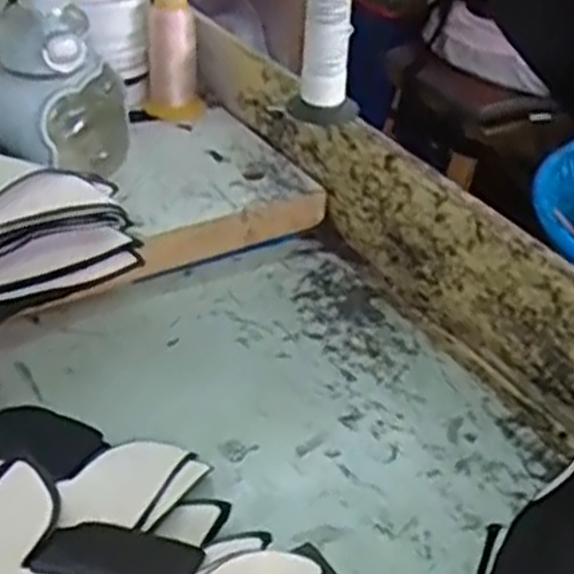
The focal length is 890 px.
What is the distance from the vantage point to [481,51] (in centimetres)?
181.7

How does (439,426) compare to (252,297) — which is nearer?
(439,426)

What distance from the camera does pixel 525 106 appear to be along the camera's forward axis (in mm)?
1702

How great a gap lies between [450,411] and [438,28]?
1.390m

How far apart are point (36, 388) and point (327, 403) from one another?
0.208 metres

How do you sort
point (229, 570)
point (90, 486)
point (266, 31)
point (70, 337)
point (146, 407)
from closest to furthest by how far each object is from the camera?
1. point (229, 570)
2. point (90, 486)
3. point (146, 407)
4. point (70, 337)
5. point (266, 31)

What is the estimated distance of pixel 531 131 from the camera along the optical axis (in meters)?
1.746

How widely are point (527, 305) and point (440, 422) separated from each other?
0.333 ft

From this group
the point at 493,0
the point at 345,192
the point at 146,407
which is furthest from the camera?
the point at 493,0

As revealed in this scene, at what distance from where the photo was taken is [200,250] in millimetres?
753

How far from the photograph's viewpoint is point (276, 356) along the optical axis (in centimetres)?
67.2

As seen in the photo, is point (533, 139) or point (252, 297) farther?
point (533, 139)

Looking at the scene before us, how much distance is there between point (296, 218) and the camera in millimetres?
798

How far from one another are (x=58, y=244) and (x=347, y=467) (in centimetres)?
26.1

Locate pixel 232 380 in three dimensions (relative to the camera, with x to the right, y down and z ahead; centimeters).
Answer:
(-4.0, 6.8, 64.1)

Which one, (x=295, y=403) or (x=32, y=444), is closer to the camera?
(x=32, y=444)

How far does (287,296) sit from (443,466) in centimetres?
21.1

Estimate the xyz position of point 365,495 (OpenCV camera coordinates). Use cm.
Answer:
(5.0, 13.3, 56.1)

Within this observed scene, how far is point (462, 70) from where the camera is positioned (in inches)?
73.35

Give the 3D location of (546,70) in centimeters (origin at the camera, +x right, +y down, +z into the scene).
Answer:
(50.6, -42.2, 173.8)

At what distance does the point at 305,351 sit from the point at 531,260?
185mm

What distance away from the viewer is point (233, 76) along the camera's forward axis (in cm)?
90.3

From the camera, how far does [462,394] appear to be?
640 millimetres
